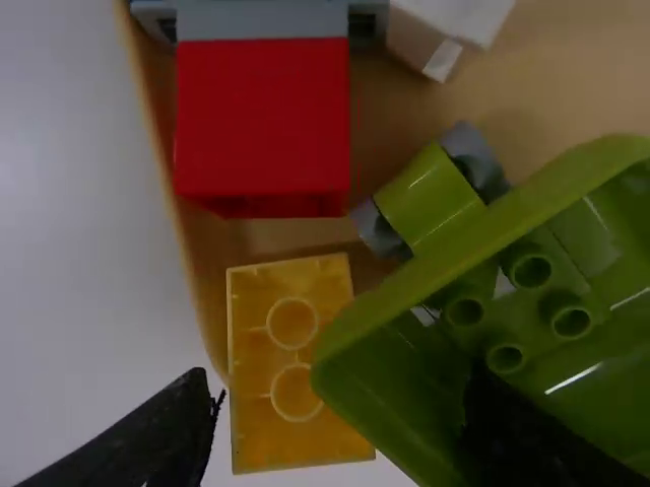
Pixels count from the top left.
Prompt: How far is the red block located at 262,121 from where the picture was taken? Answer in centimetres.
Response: 7.2 centimetres or so.

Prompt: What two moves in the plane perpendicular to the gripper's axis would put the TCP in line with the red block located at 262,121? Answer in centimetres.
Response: Shift 1.3 centimetres left and 6.2 centimetres up.

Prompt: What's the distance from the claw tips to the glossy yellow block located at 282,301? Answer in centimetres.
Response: Something like 2.5 centimetres.

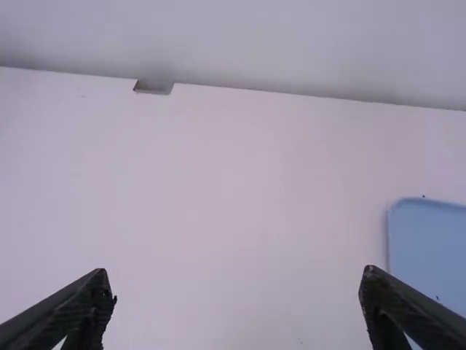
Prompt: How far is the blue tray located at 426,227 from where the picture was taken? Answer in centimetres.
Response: 33.7 centimetres or so.

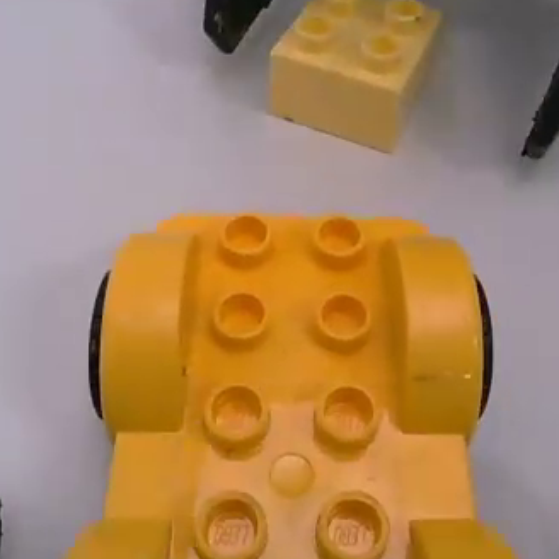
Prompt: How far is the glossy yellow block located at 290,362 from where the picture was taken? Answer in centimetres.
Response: 10.5 centimetres or so.

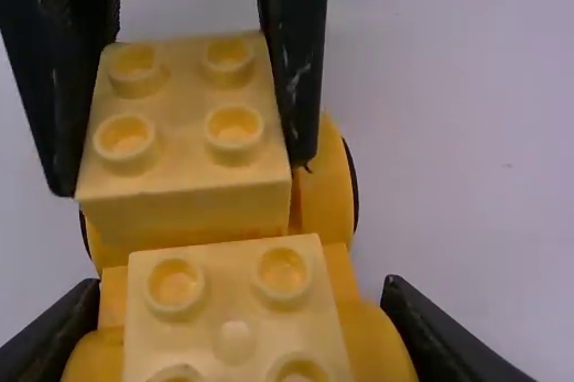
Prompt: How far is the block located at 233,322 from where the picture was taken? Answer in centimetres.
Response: 6.5 centimetres or so.

